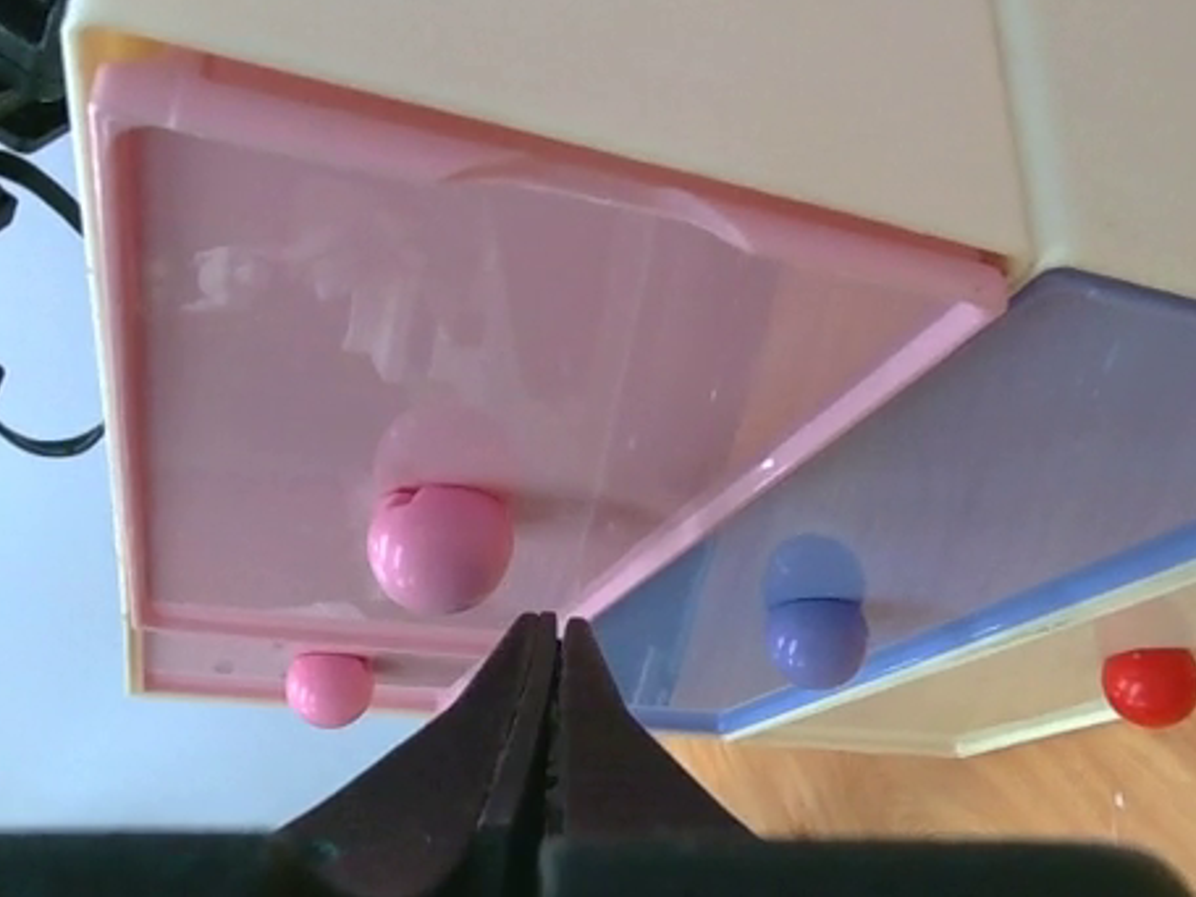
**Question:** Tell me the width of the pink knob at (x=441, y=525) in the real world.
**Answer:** Around 2.0 centimeters

